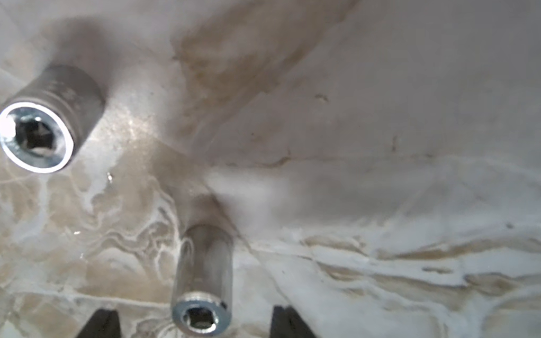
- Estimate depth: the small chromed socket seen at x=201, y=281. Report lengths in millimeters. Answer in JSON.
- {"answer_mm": 103}
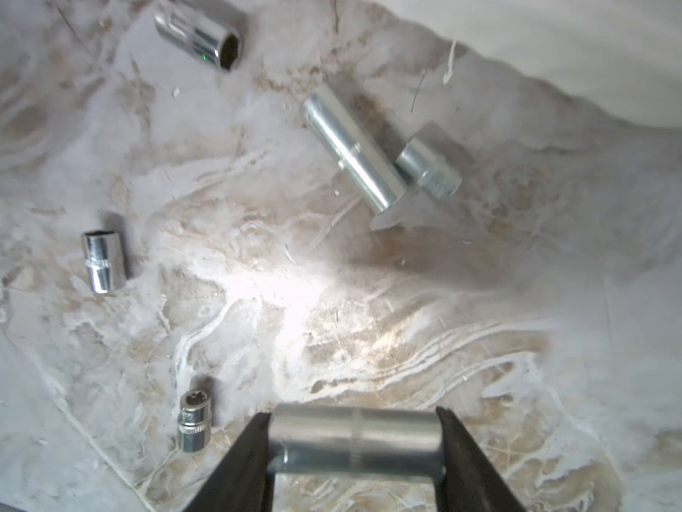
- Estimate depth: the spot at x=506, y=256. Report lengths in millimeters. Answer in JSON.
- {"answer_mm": 129}
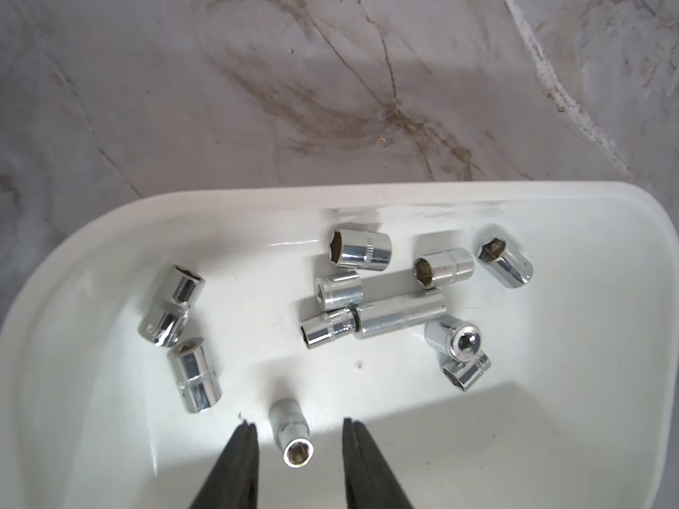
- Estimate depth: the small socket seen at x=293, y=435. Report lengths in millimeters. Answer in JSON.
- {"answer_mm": 130}
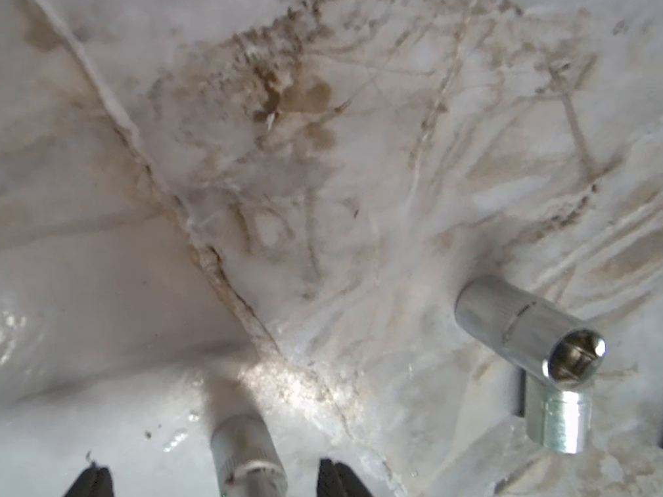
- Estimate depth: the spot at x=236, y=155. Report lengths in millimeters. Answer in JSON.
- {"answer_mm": 101}
